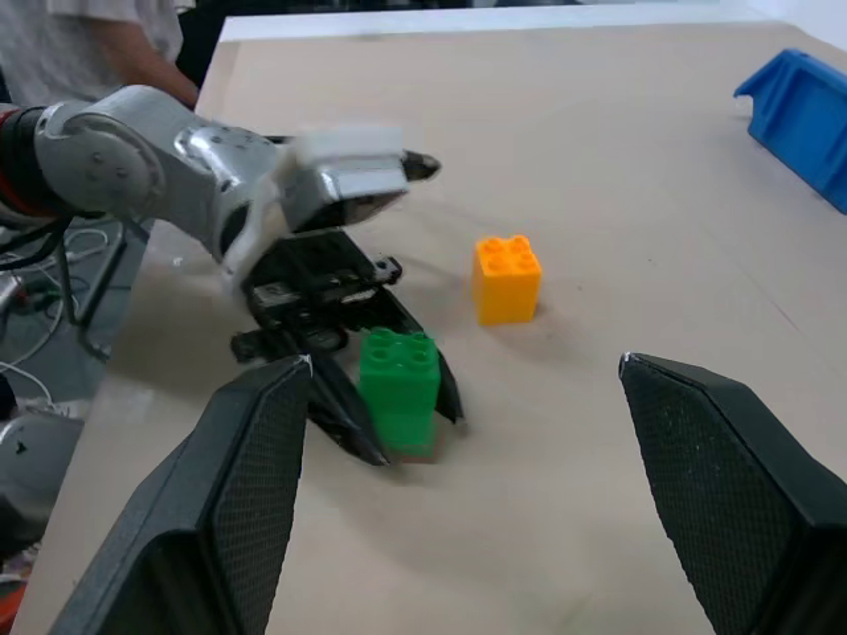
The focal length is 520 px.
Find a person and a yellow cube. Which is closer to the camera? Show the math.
Person: pixel (81, 41), depth ≈ 88.7 cm
Yellow cube: pixel (508, 279), depth ≈ 26.6 cm
Compare the depths: 26.6 < 88.7
Closer to the camera: yellow cube
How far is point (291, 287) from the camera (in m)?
0.23
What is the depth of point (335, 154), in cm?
18.6
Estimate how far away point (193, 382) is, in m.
0.27
